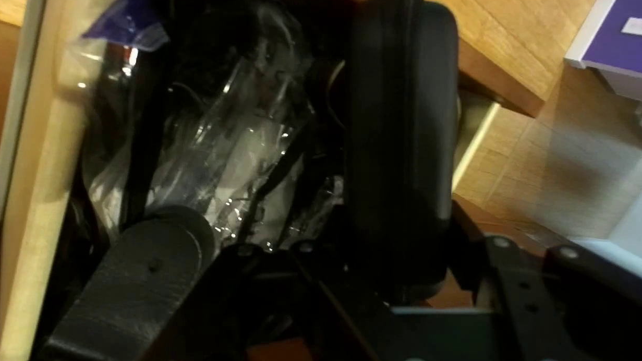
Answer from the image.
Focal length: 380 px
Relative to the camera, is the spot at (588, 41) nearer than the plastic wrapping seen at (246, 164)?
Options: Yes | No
No
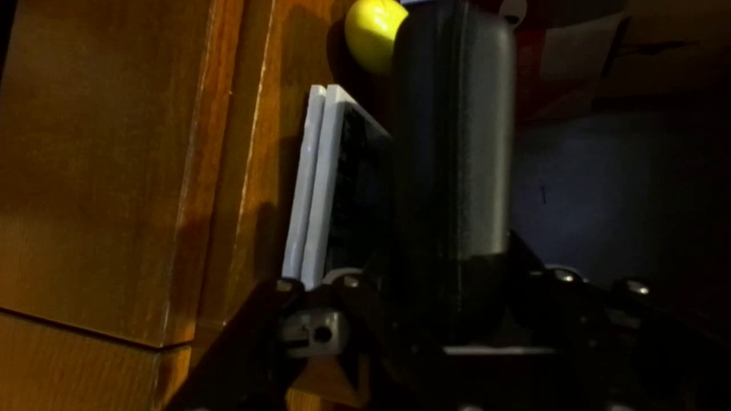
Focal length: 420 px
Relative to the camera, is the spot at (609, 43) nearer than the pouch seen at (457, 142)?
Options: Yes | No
No
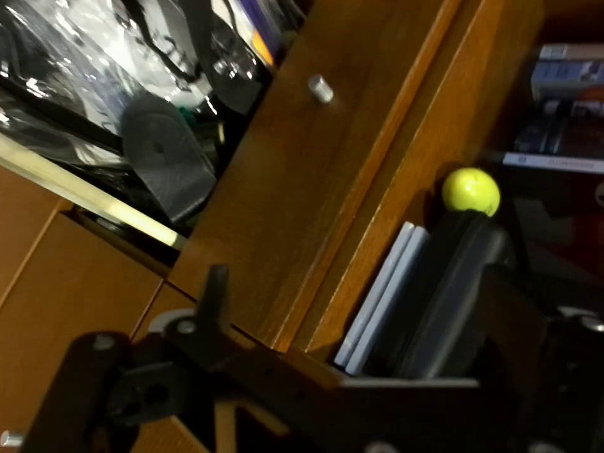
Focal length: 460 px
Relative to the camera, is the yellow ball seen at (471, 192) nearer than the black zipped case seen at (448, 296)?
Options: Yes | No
No
